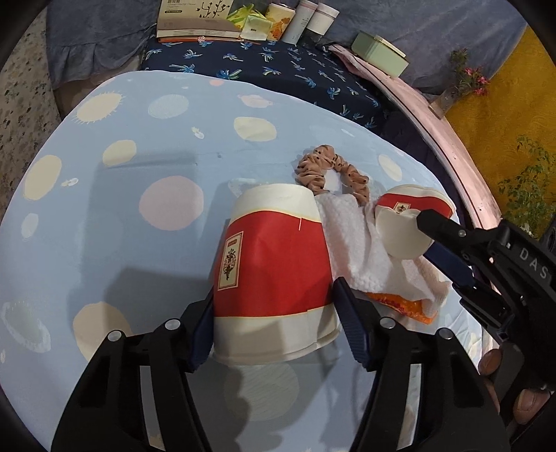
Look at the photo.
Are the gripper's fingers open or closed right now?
The gripper is open, with its black fingers spread apart.
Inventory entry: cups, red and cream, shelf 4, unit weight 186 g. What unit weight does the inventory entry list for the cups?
The entry lists a unit weight of 186 g.
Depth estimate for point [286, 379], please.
around 11.1 cm
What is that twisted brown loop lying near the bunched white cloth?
Probably a hair scrunchie
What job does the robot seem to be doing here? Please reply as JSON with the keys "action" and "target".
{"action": "grasping", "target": "red and cream cup-like object"}
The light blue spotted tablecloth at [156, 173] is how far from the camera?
around 14.6 cm
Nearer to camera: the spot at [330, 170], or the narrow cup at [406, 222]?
the narrow cup
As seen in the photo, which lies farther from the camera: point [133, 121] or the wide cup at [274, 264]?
point [133, 121]
